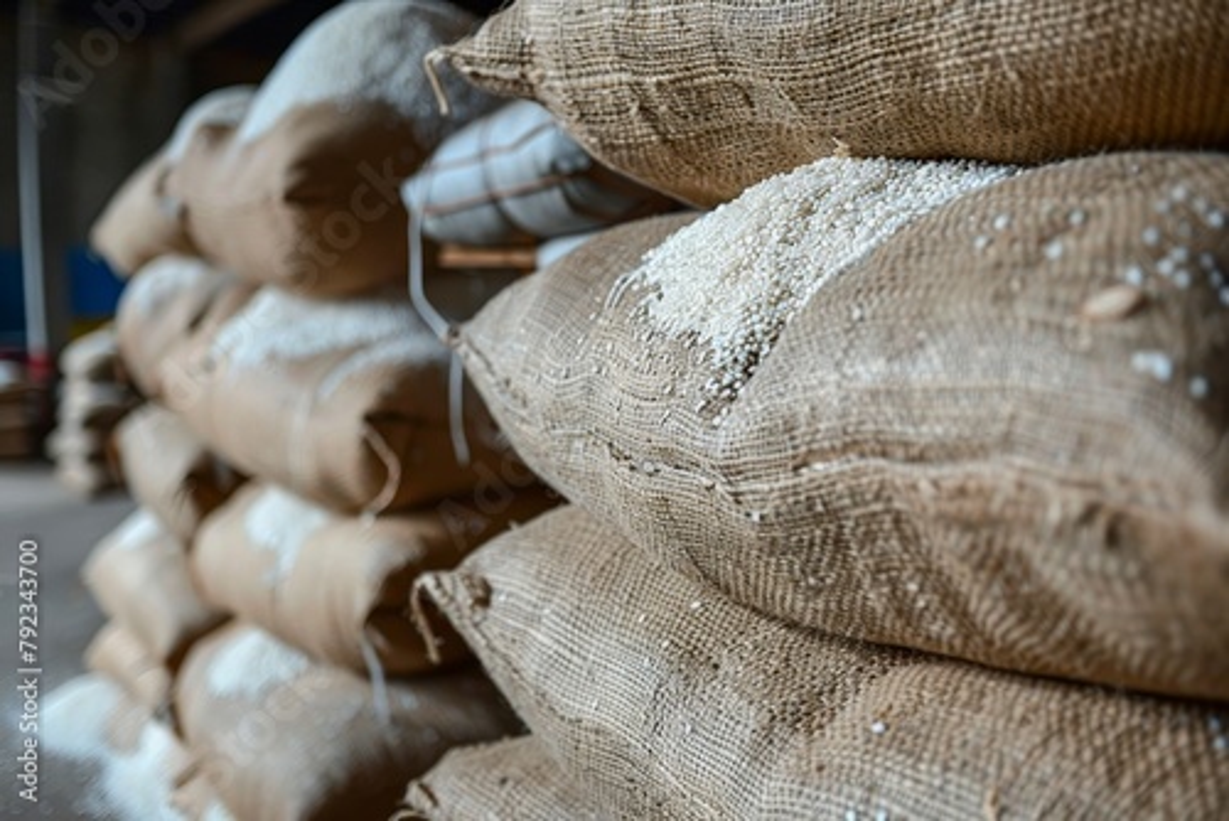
Q1. How far does the burlap sack at column 340, row 569 lie from the point of view of this shot in centimetres? A rough figure will do. Answer in JSON.
A1. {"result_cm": 286}

Q2. Depth comparison between the surface at column 1023, row 369 and the surface at column 330, row 210: which is farther? Answer in JSON.
A2. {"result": "surface at column 330, row 210"}

Q3. How far is the surface at column 1023, row 369 located from the burlap sack at column 340, row 569 in centimetres? A rough figure will do. Answer in JSON.
A3. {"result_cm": 141}

Q4. Tell me if the surface at column 910, row 293 is farther away than the surface at column 205, row 620. Answer in JSON.
A4. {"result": false}

Q5. What's the length of the vector from the surface at column 330, row 210 to the surface at column 910, row 293 in centimetres? A rough figure will do. Answer in JSON.
A5. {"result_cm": 141}

